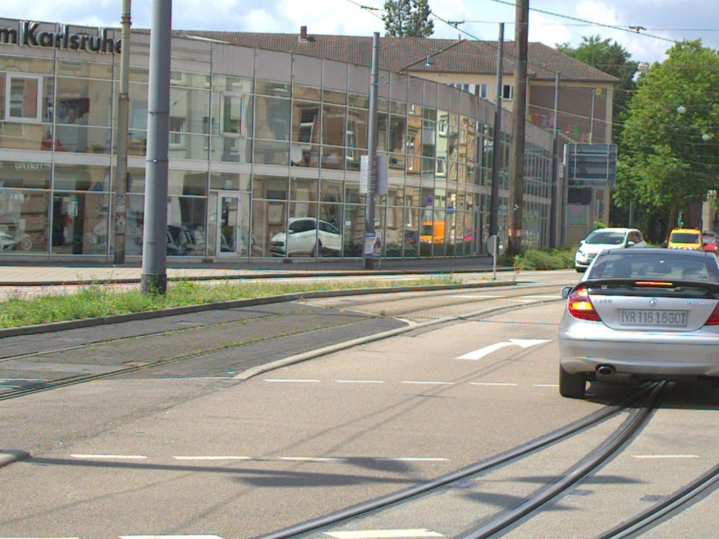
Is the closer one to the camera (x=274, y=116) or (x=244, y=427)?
(x=244, y=427)

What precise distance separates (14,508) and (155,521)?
76cm

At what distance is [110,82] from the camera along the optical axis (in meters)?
70.6

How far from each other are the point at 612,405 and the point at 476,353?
5.46m

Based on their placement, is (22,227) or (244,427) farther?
(22,227)

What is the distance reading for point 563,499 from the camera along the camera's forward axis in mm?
12690

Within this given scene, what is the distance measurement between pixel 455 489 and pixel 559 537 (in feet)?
6.31

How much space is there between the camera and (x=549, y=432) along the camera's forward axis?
16.2 metres

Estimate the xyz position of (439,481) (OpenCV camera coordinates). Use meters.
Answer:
(0.47, 1.22, 12.92)

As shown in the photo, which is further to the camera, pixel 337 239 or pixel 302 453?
pixel 337 239

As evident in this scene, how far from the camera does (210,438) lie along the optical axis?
48.3ft

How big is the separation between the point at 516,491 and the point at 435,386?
22.9ft

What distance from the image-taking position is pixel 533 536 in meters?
10.8

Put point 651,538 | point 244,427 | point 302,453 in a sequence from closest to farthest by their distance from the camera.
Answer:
point 651,538 < point 302,453 < point 244,427

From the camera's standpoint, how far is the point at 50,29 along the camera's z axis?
66550 mm

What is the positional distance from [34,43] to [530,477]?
54548mm

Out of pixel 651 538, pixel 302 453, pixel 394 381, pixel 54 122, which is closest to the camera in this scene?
pixel 651 538

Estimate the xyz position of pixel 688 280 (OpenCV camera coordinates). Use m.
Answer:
(2.84, 0.09, 19.17)

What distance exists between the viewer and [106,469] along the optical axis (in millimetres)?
12919

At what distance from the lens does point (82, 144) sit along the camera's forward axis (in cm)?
6754

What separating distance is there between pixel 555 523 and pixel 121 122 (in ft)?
197

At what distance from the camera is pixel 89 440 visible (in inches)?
565

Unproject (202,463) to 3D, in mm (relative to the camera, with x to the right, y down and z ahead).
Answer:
(-947, 1167, 13440)
